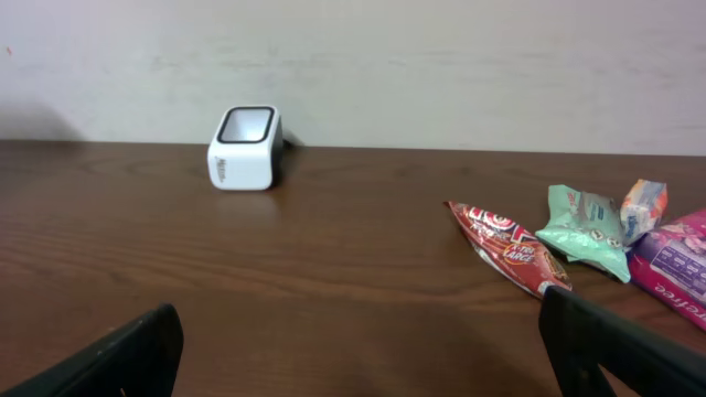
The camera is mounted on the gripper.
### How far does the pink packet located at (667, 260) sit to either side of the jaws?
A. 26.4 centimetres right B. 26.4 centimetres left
A

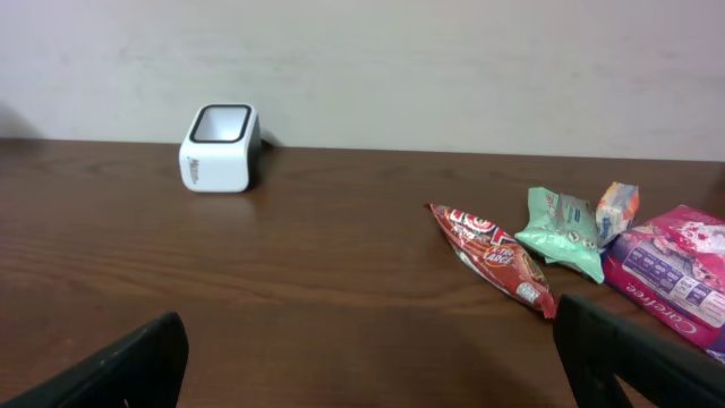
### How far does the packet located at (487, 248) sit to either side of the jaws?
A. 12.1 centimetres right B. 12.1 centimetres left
A

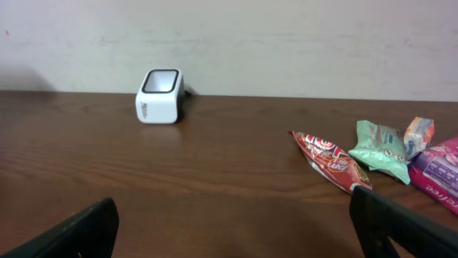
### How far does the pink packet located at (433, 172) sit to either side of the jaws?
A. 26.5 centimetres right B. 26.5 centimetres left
A

